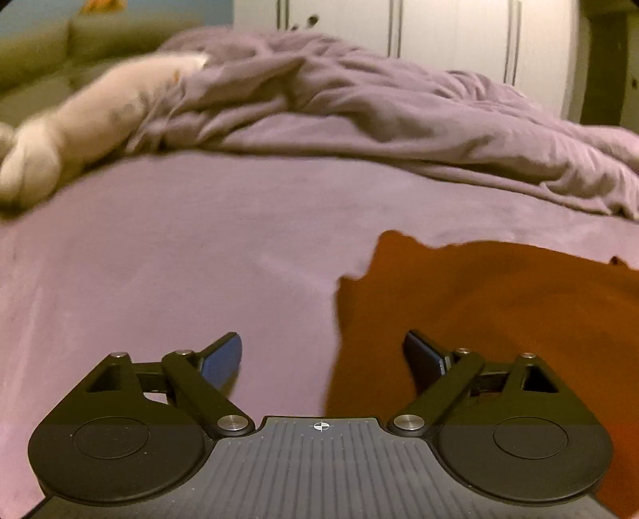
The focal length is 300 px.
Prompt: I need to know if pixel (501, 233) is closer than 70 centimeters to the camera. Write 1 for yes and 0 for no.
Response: 1

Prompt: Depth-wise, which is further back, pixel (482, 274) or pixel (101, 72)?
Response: pixel (101, 72)

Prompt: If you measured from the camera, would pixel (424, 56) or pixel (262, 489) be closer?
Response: pixel (262, 489)

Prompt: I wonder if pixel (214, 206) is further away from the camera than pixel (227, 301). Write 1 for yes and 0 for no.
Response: 1

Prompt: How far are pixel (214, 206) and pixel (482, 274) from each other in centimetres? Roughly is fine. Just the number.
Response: 28

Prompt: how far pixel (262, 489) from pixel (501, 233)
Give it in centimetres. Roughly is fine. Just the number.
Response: 33

